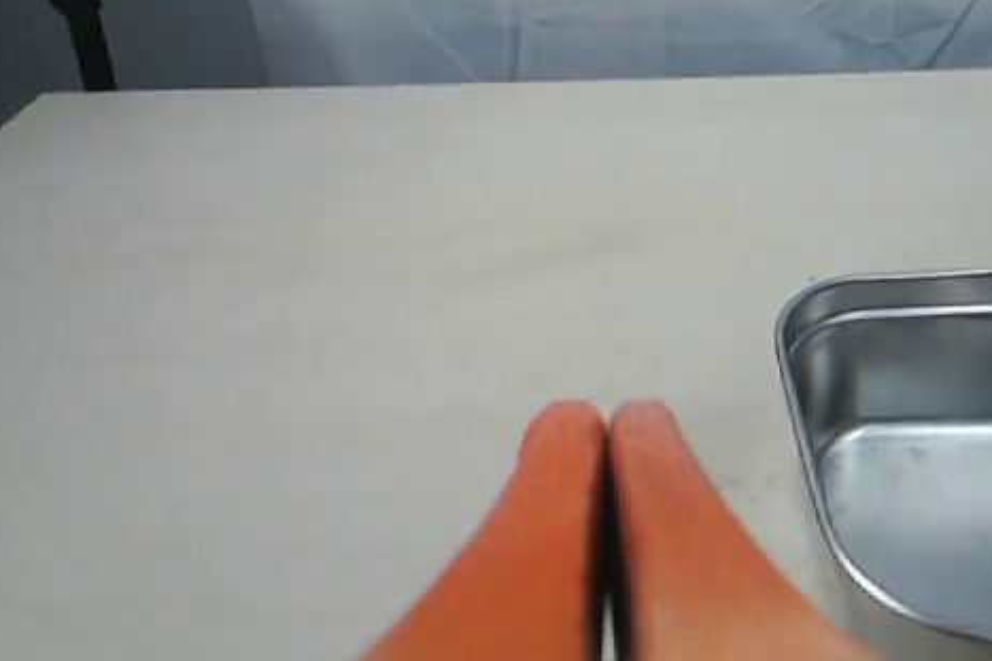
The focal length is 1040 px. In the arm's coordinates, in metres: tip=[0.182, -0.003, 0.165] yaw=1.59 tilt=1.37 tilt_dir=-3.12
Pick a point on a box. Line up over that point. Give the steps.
Box: pixel (810, 324)
Spot straight below the gripper: below the image
Error right in the image ≈ 0.075 m
Error up in the image ≈ 0.208 m
Image right, in the arm's axes = (cos(yaw), sin(yaw)) = (cos(1.59), sin(1.59)) = (-0.019, 1.000)
Image up, in the arm's axes = (-sin(yaw), cos(yaw)) = (-1.000, -0.019)
Move = error right * image right + error up * image up = 0.075 * (-0.019, 1.000) + 0.208 * (-1.000, -0.019) = (-0.209, 0.071) m
New position = tip + move = (0.182, -0.003) + (-0.209, 0.071) = (-0.027, 0.068) m
Length of the move = sqrt((-0.209)^2 + 0.071^2) = 0.221 m
Lined up before moving (within 0.02 m)? 0.221 >= 0.02, so no
